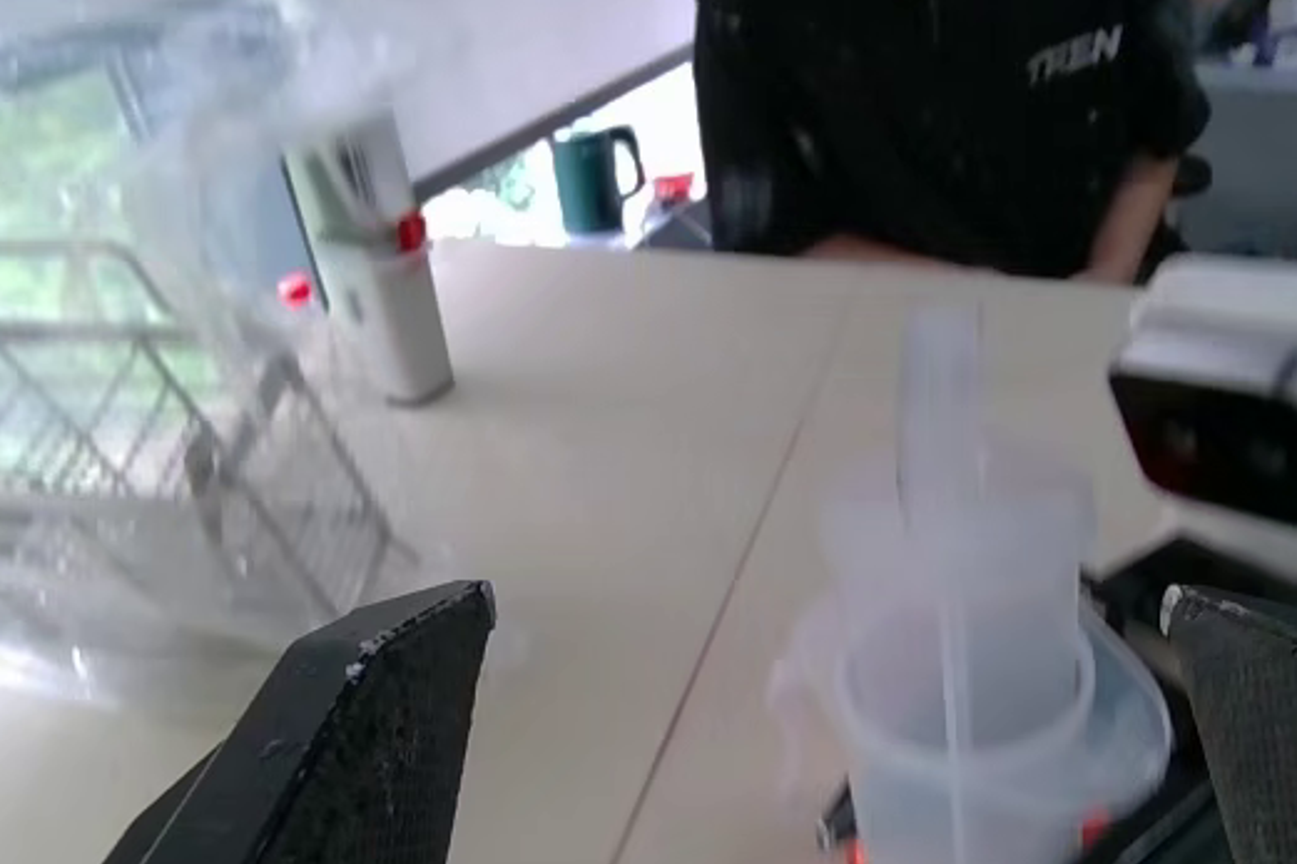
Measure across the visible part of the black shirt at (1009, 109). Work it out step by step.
Physical span: about 48.3 cm
Edge pixels: (700, 109), (1206, 109)
Span in pixels = 1206 - 700 = 506 px
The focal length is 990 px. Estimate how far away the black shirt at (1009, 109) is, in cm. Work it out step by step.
Depth = focal length * physical span / span in pixels = 990 * 48.3 / 506 = 94.5 cm
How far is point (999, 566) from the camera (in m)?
0.122
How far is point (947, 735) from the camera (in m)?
0.129
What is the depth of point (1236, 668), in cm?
8.9
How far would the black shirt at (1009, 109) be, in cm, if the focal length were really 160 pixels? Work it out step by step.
Depth = focal length * physical span / span in pixels = 160 * 48.3 / 506 = 15.3 cm
